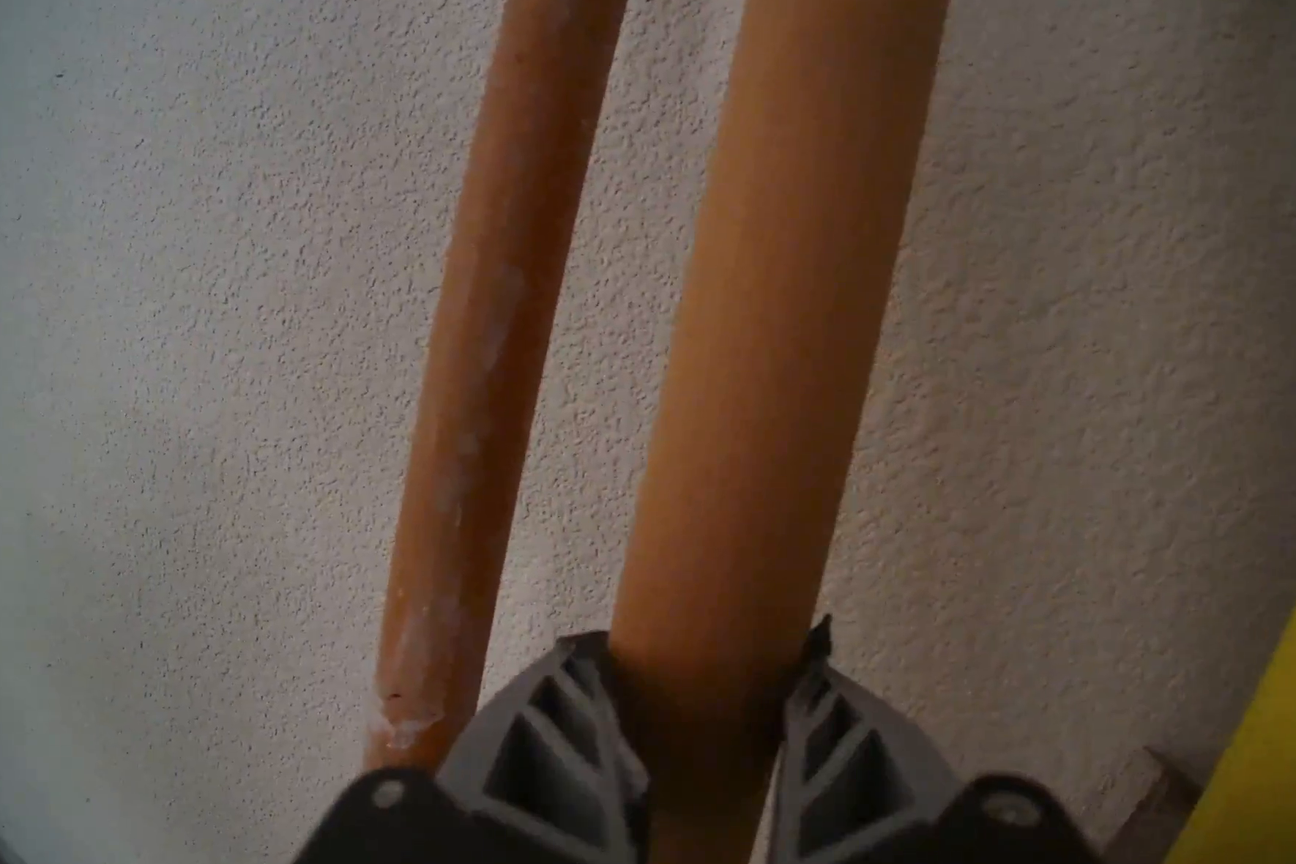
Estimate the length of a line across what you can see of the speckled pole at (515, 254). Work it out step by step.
Physical size: about 2.3 cm
Edge pixels: (451, 239), (565, 266)
Apparent size = sqrt((565 - 451)^2 + (266 - 239)^2) = 117 px
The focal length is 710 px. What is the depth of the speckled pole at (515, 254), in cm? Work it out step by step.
Distance = focal length * physical size / apparent size = 710 * 2.3 / 117 = 14.0 cm
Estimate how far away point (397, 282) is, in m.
0.250
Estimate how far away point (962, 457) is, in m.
0.212
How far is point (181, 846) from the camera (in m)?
0.405
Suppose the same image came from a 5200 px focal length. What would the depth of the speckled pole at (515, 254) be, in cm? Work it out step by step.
Distance = focal length * physical size / apparent size = 5200 * 2.3 / 117 = 102.2 cm
